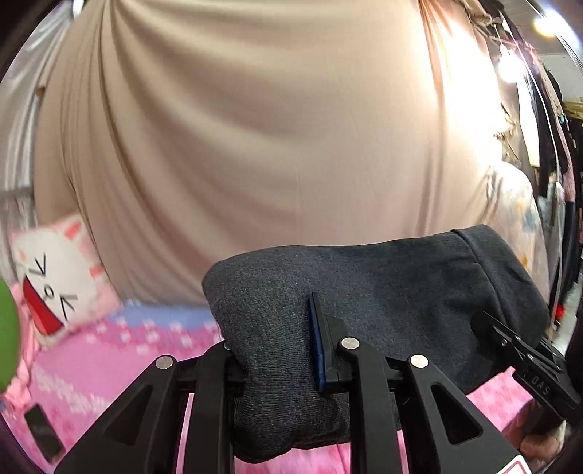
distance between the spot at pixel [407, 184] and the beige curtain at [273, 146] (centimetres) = 38.2
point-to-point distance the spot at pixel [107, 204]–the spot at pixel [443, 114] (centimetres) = 100.2
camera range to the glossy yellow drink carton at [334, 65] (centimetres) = no glossy yellow drink carton in this image
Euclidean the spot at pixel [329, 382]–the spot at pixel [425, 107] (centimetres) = 69.7
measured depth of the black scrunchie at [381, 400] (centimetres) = can't see any black scrunchie
